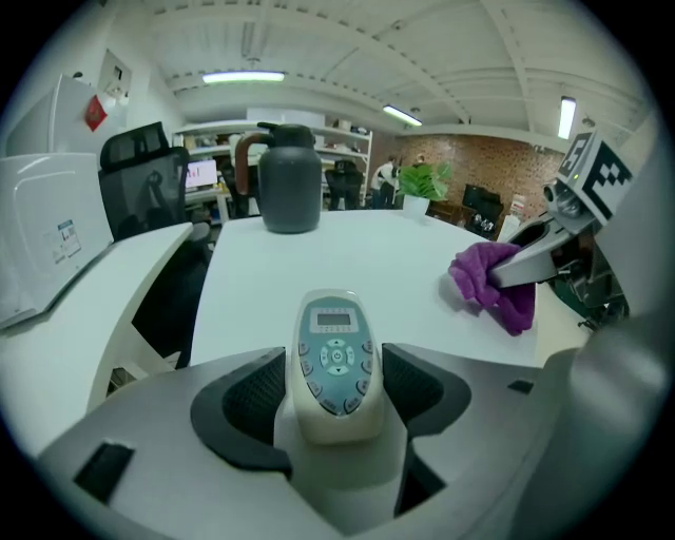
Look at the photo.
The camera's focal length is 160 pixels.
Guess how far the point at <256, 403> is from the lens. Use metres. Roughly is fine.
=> roughly 0.06 metres
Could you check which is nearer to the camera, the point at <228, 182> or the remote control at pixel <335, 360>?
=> the remote control at pixel <335, 360>
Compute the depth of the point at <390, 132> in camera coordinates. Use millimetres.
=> roughly 3477 millimetres
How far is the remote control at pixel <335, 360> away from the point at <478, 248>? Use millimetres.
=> roughly 187 millimetres
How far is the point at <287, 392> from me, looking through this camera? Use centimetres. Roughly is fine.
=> roughly 9 centimetres
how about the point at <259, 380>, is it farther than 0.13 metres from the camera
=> nope
